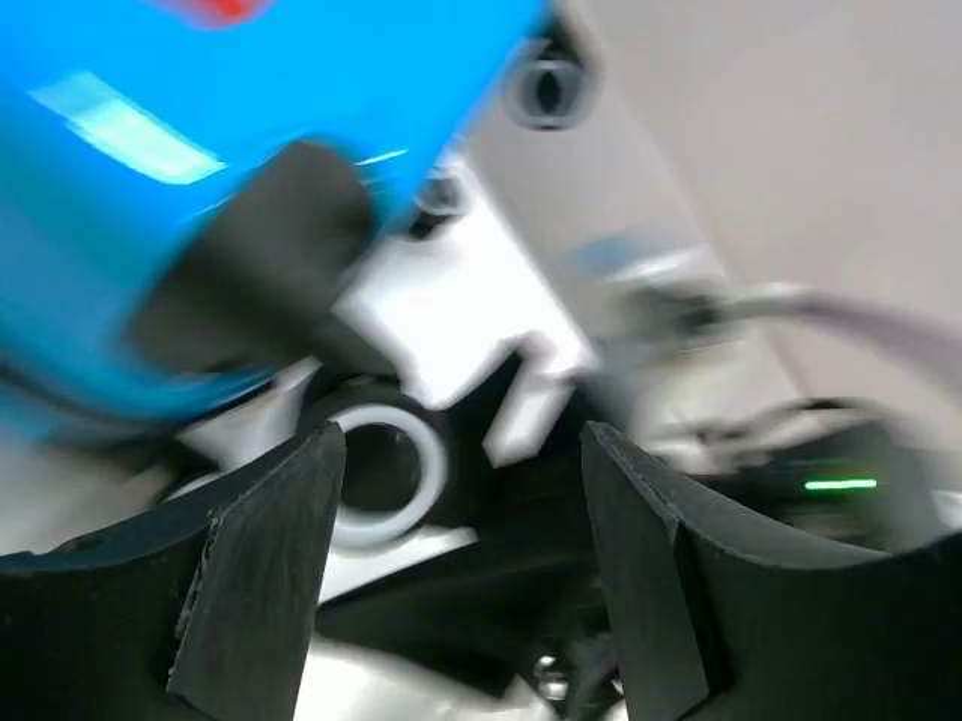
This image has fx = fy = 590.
> Which way is the blue shell @ [151, 164] from the gripper, left or right?
That's left.
> Which way is the black-and-white wheel @ [376, 463] from the gripper, left or right?
That's left.
> How far in front of the end effector tip, along its axis, is the blue shell @ [151, 164]?
About 5.6 cm, forward only.
